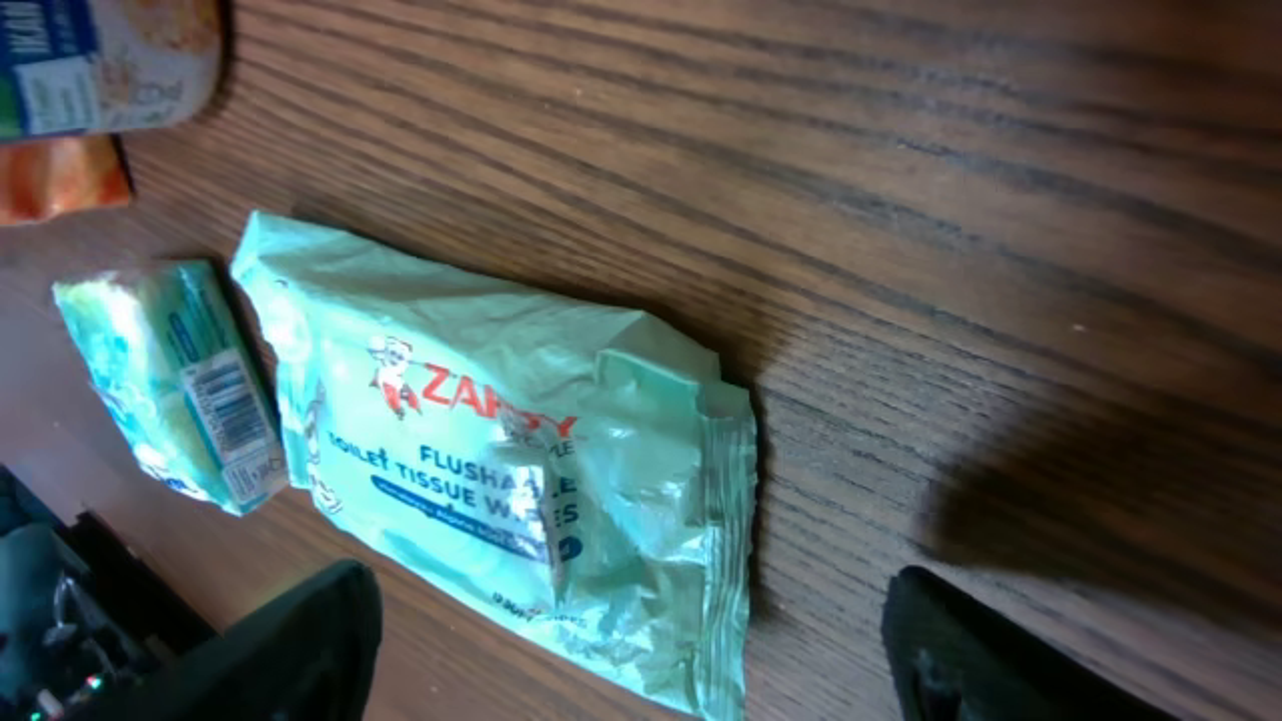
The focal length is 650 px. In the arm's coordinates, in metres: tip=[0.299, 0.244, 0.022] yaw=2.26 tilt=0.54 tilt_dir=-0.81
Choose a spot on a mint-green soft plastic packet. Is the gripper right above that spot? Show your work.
Mint-green soft plastic packet: pixel (517, 427)
Spot straight below the gripper: (678, 539)
Offset right in the image ≈ -0.026 m
Offset up in the image ≈ 0.017 m
Image right, in the arm's axes = (cos(yaw), sin(yaw)) = (cos(2.26), sin(2.26)) = (-0.636, 0.772)
Image up, in the arm's axes = (-sin(yaw), cos(yaw)) = (-0.772, -0.636)
Move = offset right × image right + offset up × image up = -0.026 × (-0.636, 0.772) + 0.017 × (-0.772, -0.636) = (0.003, -0.031) m
Target = tip + move = (0.299, 0.244) + (0.003, -0.031) = (0.302, 0.213) m
Length of the move = √(0.003² + (-0.031)²) = 0.031 m
Lined up (within 0.02 m)? 0.031 ≥ 0.02, so no
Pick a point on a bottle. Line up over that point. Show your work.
Bottle: pixel (109, 61)
Spot straight below the gripper: (678, 539)
Offset right in the image ≈ -0.122 m
Offset up in the image ≈ 0.068 m
Image right, in the arm's axes = (cos(yaw), sin(yaw)) = (cos(2.26), sin(2.26)) = (-0.636, 0.772)
Image up, in the arm's axes = (-sin(yaw), cos(yaw)) = (-0.772, -0.636)
Move = offset right × image right + offset up × image up = -0.122 × (-0.636, 0.772) + 0.068 × (-0.772, -0.636) = (0.025, -0.137) m
Target = tip + move = (0.299, 0.244) + (0.025, -0.137) = (0.324, 0.107) m
Length of the move = √(0.025² + (-0.137)²) = 0.139 m
Lined up before moving (within 0.02 m)? 0.139 ≥ 0.02, so no
